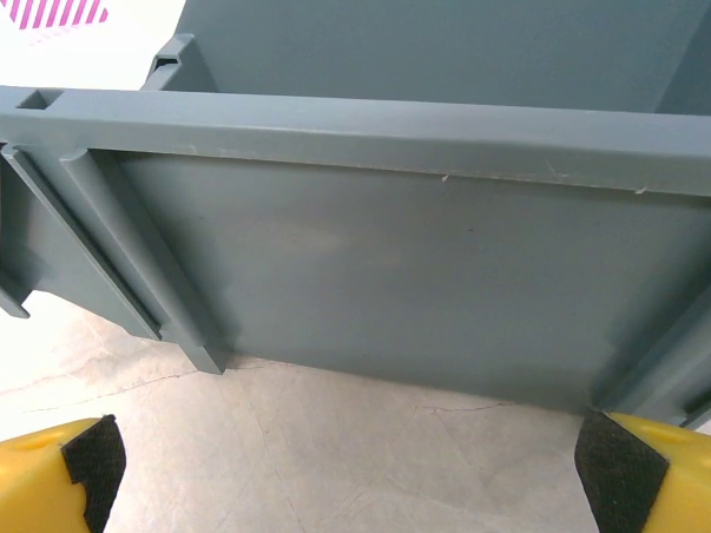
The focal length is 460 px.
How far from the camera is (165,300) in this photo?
12.7 cm

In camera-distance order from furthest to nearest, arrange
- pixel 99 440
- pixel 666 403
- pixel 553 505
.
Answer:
pixel 553 505
pixel 666 403
pixel 99 440

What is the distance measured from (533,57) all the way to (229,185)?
0.534ft

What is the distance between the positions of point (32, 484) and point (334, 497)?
0.099 m

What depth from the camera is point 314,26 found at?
0.688 ft

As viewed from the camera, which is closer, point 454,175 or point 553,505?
point 454,175

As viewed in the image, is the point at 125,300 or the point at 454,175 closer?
the point at 454,175

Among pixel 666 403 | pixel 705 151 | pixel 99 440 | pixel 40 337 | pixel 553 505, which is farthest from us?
pixel 40 337

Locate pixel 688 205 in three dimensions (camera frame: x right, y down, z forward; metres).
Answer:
(0.053, -0.010, 0.075)

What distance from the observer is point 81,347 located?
189 mm

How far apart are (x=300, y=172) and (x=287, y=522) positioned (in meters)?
0.114

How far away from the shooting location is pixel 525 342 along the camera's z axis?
120 mm

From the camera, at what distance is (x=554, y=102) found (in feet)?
0.691

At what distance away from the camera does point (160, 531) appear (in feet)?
0.473

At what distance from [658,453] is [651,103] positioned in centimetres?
18.1

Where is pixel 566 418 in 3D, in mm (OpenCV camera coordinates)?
(71, 51, 158)

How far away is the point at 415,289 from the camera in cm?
11.1

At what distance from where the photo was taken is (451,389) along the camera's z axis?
16.2cm

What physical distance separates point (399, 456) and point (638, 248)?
0.103 m

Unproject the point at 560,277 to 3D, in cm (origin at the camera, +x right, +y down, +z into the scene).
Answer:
(4.2, 0.2, 9.6)

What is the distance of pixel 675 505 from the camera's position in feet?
0.226

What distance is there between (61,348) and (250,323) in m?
0.099
